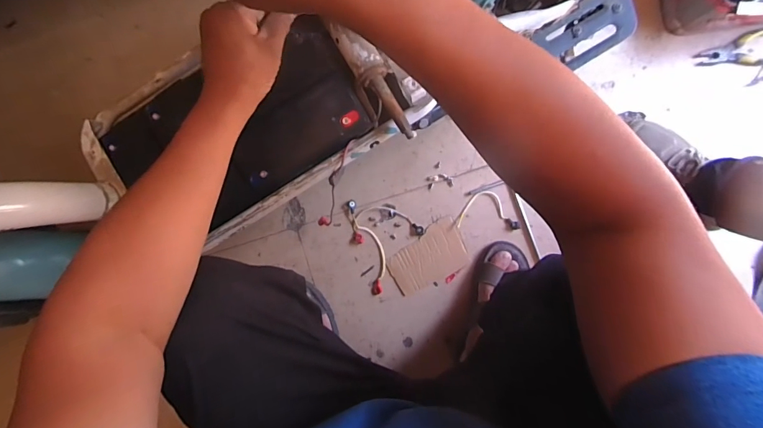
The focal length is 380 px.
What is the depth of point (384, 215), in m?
0.79
